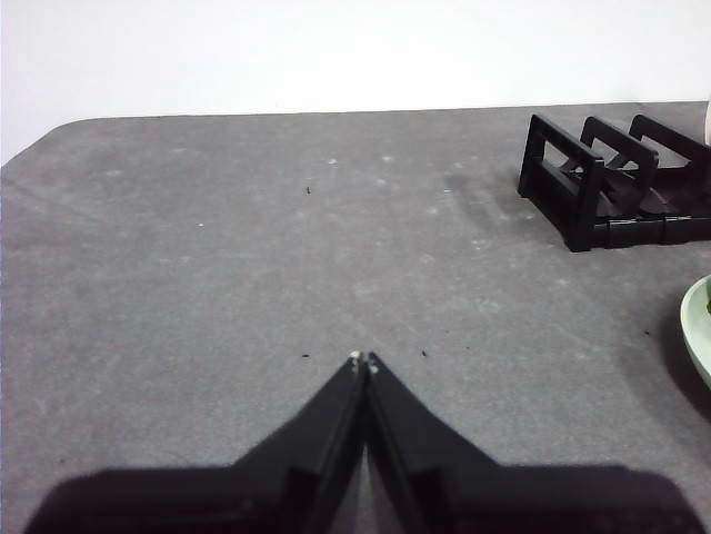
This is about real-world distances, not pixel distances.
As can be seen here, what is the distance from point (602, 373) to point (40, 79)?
74.2cm

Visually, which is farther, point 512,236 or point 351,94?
point 351,94

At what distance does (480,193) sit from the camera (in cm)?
49.9

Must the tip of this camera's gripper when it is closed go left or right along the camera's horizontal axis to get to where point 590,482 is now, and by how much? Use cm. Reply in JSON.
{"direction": "right", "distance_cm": 2.5}

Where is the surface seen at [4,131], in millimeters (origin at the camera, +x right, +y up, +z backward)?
(-493, 187, -694)

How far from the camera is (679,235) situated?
415 mm

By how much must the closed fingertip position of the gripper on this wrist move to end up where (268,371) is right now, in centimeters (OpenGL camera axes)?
(-5.5, -3.3, -16.0)

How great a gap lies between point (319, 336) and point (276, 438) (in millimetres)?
231

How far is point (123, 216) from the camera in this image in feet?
1.484

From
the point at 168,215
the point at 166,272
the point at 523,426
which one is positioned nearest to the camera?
the point at 523,426

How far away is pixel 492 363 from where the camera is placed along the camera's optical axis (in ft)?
0.981

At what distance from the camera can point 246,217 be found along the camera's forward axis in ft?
1.483

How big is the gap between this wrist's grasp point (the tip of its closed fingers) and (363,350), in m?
0.176

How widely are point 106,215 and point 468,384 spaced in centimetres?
35.4

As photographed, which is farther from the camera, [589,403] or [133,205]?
[133,205]

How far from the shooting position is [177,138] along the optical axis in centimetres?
63.3

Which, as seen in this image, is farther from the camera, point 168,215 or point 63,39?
point 63,39

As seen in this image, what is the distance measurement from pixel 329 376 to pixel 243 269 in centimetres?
13.1

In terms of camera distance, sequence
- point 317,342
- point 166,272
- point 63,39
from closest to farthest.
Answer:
point 317,342 → point 166,272 → point 63,39

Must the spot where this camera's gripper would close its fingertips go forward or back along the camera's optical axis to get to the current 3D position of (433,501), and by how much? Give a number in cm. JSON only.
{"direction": "back", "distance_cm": 7.3}

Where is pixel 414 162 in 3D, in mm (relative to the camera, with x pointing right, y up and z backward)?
(58, 118, -568)

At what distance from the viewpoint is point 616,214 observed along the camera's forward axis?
40.7 centimetres

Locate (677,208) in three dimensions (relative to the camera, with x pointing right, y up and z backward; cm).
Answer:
(25.9, 4.9, -41.9)

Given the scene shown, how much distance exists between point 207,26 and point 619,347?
61.7cm

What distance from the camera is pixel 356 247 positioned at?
1.344 feet

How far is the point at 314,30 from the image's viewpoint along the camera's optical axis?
67.6cm

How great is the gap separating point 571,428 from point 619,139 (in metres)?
0.270
